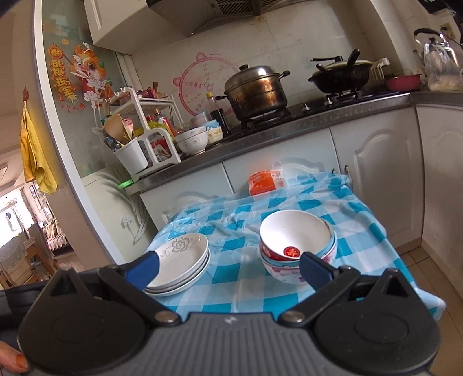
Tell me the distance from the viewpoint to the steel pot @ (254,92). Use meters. Approximately 0.795 m.
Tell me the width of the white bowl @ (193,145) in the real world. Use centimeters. Close to 6.8 cm.
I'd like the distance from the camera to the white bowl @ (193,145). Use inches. I'd estimate 29.9 in.
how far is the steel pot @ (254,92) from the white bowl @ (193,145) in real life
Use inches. My estimate is 13.3 in.
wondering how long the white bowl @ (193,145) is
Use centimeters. Looks like 10.8 cm.
